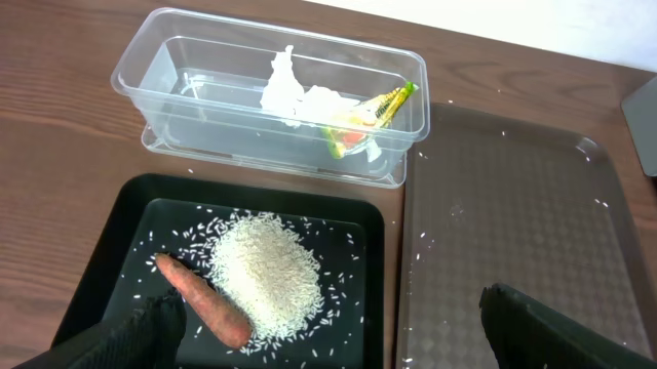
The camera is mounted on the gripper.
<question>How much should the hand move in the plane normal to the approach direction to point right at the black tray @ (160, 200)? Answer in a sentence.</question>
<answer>The gripper should go 191 mm left and 107 mm down.</answer>
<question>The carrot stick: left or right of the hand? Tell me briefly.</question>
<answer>Hmm, left.</answer>
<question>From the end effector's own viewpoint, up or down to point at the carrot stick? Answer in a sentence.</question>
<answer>Go down.</answer>
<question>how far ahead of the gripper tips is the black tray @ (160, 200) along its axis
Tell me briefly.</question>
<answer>255 mm more.</answer>
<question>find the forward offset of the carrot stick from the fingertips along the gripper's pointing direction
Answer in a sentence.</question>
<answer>I'd say 145 mm.</answer>
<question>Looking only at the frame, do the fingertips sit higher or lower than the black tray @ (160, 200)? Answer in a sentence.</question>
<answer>The fingertips are lower in the frame.</answer>
